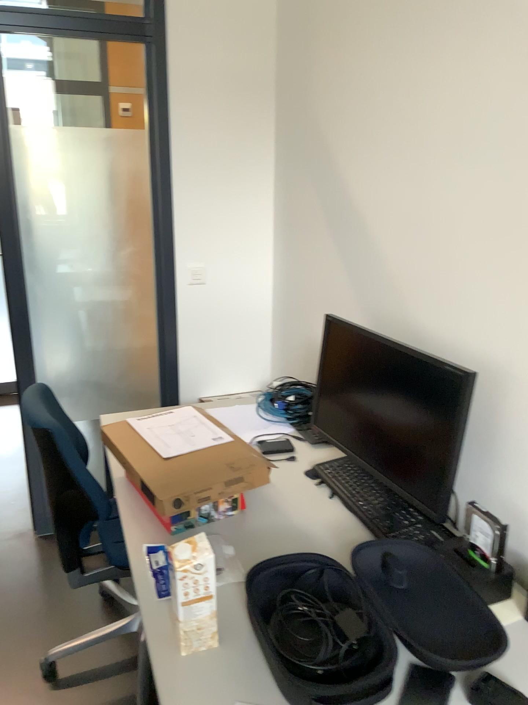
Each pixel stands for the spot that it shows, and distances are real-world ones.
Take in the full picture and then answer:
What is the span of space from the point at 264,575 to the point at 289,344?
1.41 meters

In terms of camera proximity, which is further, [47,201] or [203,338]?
[203,338]

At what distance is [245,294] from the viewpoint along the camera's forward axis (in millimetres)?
2602

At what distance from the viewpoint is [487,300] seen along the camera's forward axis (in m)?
1.32

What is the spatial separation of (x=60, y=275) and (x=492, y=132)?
178cm

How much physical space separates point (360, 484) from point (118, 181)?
62.0 inches

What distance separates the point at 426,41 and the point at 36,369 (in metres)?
1.92

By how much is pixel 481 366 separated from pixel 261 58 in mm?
1636

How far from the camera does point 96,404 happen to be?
2627 millimetres

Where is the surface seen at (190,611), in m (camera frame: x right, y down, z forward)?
(-0.13, 0.49, 1.07)

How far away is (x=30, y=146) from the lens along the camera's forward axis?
224 cm

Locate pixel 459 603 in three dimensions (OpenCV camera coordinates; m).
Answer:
(0.39, 0.52, 1.17)

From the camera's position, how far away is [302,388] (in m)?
2.27

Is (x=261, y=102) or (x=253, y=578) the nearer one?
(x=253, y=578)

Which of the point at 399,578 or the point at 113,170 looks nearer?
the point at 399,578

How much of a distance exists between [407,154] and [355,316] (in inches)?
21.7

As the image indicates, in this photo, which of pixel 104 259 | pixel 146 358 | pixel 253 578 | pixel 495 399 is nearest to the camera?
pixel 253 578

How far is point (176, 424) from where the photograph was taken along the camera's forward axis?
5.55ft

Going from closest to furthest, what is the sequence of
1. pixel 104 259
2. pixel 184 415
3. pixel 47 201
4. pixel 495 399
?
pixel 495 399 < pixel 184 415 < pixel 47 201 < pixel 104 259

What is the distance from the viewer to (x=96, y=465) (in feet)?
6.86

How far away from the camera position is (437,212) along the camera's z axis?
4.79 ft

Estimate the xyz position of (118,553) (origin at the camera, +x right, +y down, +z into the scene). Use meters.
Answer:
(-0.43, 0.62, 1.75)

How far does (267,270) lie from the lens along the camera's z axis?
260cm
